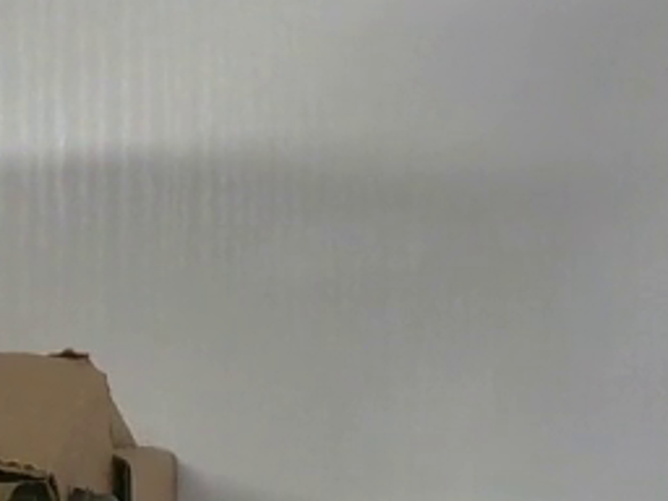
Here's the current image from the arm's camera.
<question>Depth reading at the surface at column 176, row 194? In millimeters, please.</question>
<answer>Estimated at 266 mm.</answer>
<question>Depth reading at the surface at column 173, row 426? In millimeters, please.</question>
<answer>Estimated at 257 mm.</answer>
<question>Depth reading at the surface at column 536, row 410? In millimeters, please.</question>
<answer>Estimated at 264 mm.</answer>
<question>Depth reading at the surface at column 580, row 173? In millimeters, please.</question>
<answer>Estimated at 274 mm.</answer>
